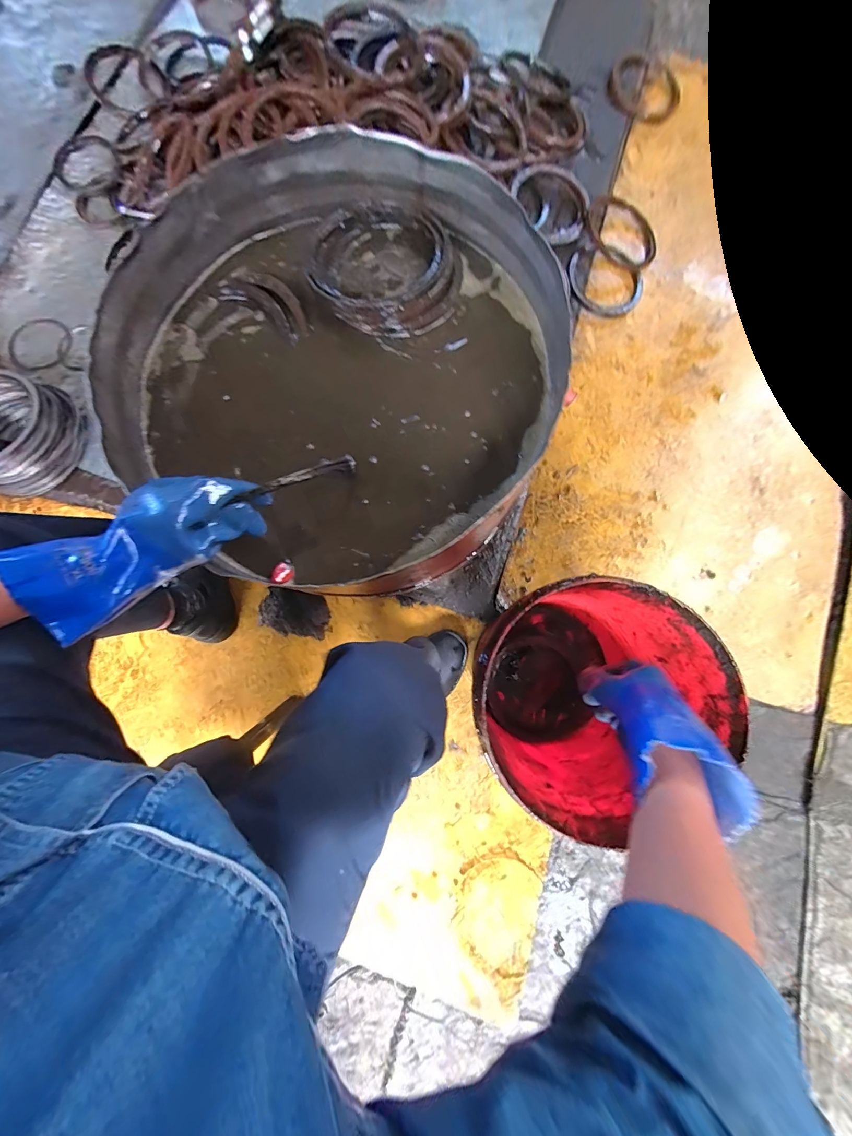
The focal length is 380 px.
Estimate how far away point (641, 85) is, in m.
1.132
